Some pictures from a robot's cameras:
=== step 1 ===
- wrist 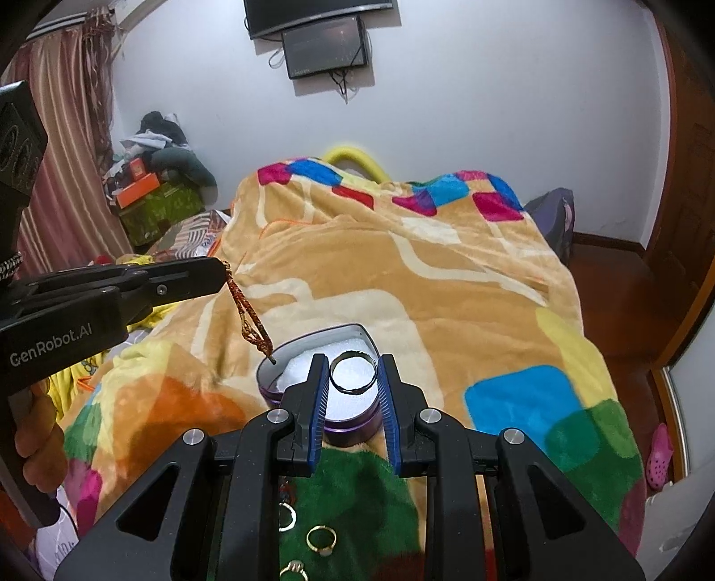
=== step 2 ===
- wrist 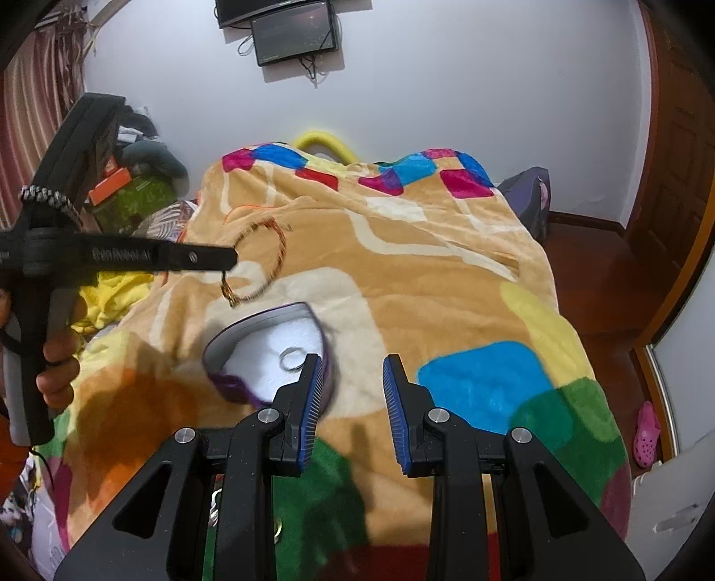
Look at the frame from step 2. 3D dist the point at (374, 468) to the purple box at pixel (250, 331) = 14.9 cm
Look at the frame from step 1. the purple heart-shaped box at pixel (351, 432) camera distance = 16.5 cm
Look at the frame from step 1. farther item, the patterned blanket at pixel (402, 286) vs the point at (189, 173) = The point at (189, 173)
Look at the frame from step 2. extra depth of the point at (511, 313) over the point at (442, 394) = 3.8 cm
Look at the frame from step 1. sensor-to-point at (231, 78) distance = 109.1 cm
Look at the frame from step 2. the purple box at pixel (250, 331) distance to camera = 22.5 cm
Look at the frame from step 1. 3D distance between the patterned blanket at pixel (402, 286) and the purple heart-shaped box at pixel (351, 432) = 17.3 cm
